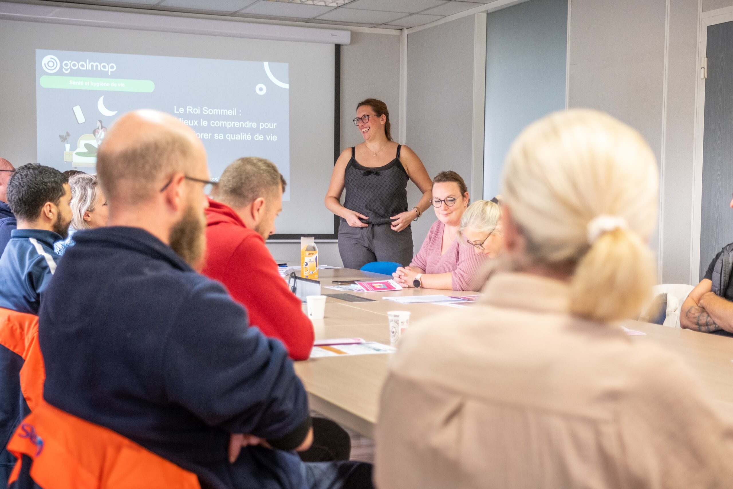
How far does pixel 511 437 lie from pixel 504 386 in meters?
0.06

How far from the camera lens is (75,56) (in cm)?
608

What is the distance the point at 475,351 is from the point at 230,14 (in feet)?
20.8

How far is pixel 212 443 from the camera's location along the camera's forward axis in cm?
116

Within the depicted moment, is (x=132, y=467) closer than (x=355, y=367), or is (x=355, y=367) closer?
(x=132, y=467)

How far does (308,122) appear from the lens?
685 centimetres

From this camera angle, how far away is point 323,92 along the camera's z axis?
6.88 meters

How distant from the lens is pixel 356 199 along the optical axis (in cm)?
517

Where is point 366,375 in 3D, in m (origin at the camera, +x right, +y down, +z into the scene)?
(0.00, 0.33, 1.67)

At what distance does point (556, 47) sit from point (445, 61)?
133 cm

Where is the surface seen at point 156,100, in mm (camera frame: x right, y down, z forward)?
(-1975, -1354, 6332)

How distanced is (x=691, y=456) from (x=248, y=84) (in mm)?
6337

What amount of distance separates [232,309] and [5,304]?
177 cm

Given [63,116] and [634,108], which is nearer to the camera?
[634,108]

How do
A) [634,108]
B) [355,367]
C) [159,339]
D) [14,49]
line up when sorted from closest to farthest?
[159,339], [355,367], [634,108], [14,49]

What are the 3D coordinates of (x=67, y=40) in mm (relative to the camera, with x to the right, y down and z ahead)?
(-2686, -1830, 6043)

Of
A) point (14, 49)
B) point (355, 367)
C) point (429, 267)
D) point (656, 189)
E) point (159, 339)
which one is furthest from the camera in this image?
point (14, 49)

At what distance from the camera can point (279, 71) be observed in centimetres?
672

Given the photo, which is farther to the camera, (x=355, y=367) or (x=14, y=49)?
(x=14, y=49)

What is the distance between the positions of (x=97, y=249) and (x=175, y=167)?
206 millimetres

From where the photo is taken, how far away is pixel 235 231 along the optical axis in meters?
1.87

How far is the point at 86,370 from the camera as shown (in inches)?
43.1

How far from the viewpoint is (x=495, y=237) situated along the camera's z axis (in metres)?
3.49
